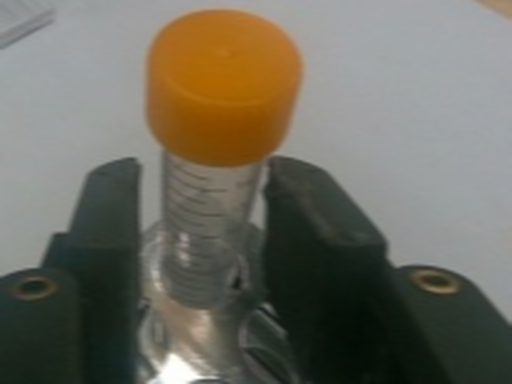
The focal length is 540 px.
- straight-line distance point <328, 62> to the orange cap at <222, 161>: 21.3 centimeters
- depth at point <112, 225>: 7.9 centimeters
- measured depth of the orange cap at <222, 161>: 7.1 centimeters
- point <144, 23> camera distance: 26.1 centimeters
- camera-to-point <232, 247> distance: 8.5 centimeters
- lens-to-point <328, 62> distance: 27.2 centimeters
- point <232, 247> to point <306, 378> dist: 2.8 centimeters
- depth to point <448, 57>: 29.2 centimeters
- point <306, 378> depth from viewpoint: 9.5 centimeters
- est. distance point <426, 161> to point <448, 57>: 7.3 centimeters
